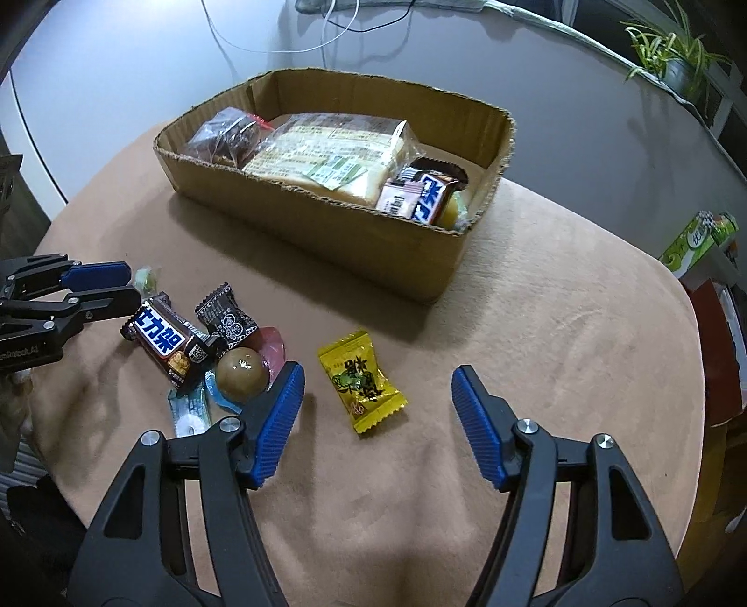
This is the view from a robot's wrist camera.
### Splitting the image down the middle, would the right piece hold less or more of the tan cloth at x=572, y=325 than the left piece?
more

### To drag the tan cloth at x=572, y=325 away from the centre of the photo, which way should it be pulled, right or left?
right

